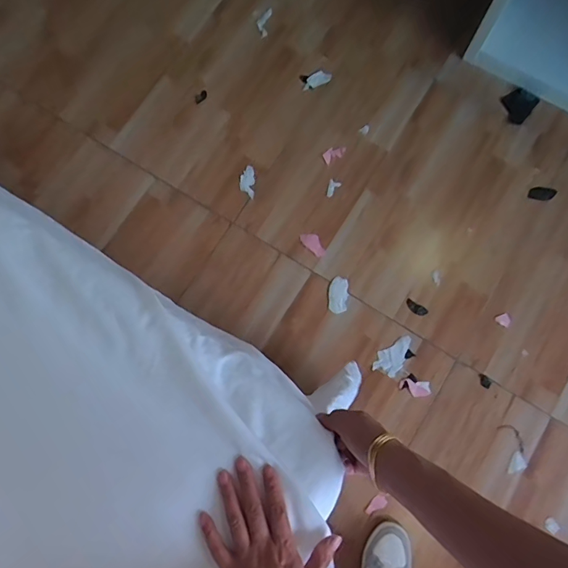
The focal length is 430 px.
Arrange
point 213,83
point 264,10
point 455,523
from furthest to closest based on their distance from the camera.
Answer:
point 264,10, point 213,83, point 455,523

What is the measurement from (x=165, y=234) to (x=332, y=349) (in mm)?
517

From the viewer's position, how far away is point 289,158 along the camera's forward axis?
48.12 inches

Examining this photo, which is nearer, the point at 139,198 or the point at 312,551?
the point at 312,551

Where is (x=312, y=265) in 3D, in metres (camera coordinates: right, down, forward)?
(0.070, -0.046, 1.080)

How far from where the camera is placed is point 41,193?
1.14 metres

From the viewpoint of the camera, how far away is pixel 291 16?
1429 mm

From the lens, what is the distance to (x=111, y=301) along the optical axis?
0.47 meters

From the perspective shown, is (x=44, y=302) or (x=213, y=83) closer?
(x=44, y=302)

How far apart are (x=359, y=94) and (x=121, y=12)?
83.7 cm

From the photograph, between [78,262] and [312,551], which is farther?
[78,262]

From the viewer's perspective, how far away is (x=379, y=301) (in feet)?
3.64

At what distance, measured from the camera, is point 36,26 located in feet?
4.62

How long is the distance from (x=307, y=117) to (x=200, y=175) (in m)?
0.40

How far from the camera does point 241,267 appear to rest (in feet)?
3.54

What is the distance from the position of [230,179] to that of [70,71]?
648 mm

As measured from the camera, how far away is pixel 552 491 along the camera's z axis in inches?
37.30

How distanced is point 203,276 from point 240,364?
63.4cm

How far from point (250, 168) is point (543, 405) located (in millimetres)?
951

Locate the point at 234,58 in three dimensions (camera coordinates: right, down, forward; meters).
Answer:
(-0.157, -0.720, 1.382)

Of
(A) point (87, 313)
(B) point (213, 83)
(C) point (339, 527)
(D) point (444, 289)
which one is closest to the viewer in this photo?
(A) point (87, 313)

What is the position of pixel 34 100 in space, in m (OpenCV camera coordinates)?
(-0.743, -0.548, 1.288)

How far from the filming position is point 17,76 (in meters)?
1.34
